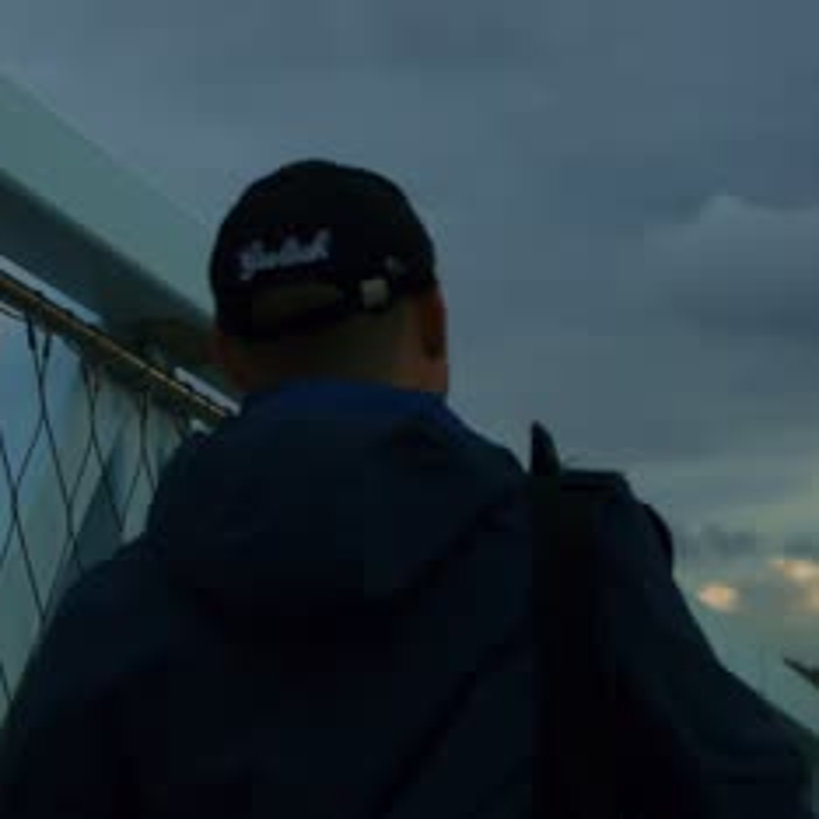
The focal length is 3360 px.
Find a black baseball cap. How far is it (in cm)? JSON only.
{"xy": [316, 246], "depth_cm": 267.3}
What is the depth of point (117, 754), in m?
2.609
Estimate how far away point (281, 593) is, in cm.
252.0
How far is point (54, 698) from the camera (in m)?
2.615
